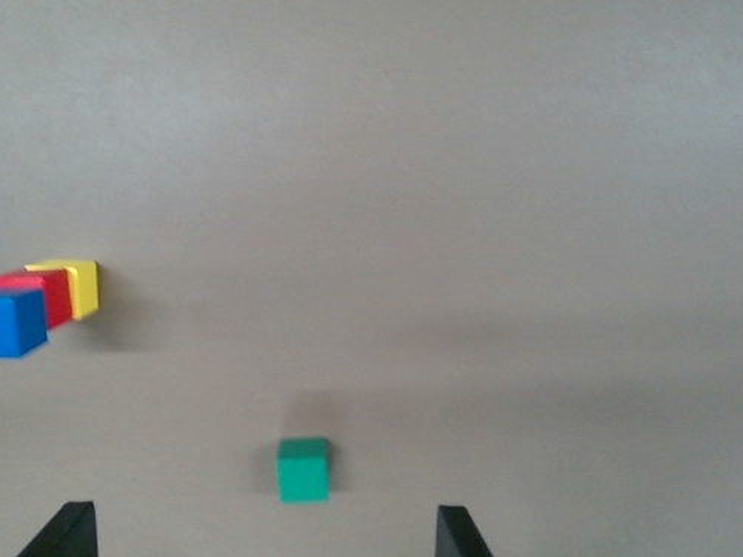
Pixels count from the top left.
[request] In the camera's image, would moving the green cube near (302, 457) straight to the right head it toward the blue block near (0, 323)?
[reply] No.
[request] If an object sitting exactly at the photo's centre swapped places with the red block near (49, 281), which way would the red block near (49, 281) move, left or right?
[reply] Right.
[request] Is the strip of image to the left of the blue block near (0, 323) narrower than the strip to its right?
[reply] Yes.
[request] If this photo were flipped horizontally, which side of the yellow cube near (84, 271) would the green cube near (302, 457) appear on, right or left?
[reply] Left.
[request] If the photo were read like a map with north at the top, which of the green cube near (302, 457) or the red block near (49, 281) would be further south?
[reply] The green cube.
